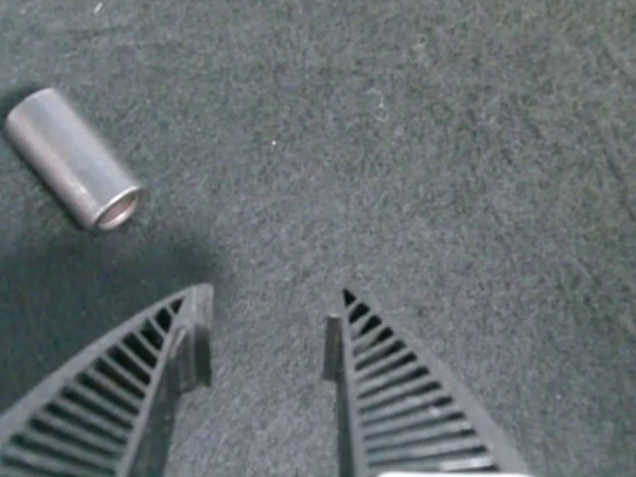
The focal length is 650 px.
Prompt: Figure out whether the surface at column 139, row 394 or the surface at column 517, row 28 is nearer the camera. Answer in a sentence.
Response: The surface at column 139, row 394 is in front.

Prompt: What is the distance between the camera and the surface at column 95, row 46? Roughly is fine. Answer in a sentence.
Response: That's 161 mm.

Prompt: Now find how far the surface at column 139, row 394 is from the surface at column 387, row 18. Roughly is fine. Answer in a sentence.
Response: The distance is about 124 mm.

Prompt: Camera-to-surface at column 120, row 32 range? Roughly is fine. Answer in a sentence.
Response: It's 164 mm away.

